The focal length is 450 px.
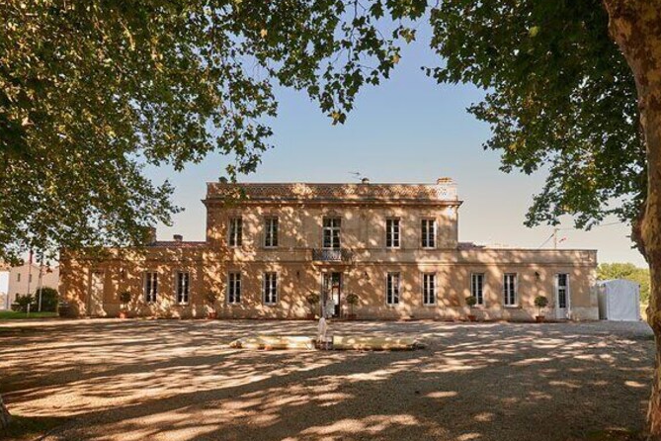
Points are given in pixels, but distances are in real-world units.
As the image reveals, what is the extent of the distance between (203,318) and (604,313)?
22.3m

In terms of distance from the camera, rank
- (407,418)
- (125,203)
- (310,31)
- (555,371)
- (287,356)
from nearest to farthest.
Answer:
(407,418) < (310,31) < (555,371) < (287,356) < (125,203)

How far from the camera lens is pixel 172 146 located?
32.8ft

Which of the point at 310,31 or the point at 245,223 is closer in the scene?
the point at 310,31

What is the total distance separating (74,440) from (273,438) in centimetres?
191

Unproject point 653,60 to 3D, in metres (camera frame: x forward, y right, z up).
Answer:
(3.70, 2.64, 1.31)

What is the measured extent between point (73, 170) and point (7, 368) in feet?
16.0

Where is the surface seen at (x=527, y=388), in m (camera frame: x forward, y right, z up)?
(7.03, 2.99, -2.54)

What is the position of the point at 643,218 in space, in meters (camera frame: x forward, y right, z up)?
(4.20, 2.87, 0.03)

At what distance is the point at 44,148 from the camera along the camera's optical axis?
10.2 meters

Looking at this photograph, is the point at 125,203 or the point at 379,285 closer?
the point at 125,203

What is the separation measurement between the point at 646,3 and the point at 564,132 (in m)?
6.19

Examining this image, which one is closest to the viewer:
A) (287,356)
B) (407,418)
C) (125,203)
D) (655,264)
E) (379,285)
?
(655,264)

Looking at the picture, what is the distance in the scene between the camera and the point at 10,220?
44.2 ft

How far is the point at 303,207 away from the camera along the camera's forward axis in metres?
25.8

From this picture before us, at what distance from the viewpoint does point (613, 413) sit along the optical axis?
5.50m

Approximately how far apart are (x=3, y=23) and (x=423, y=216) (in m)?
21.4

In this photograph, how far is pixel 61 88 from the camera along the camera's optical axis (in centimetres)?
848

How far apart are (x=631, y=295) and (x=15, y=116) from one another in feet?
95.9

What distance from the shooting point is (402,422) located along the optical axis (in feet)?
16.9

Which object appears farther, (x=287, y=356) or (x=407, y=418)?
(x=287, y=356)

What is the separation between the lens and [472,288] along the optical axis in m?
25.1

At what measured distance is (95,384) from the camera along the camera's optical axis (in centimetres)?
707
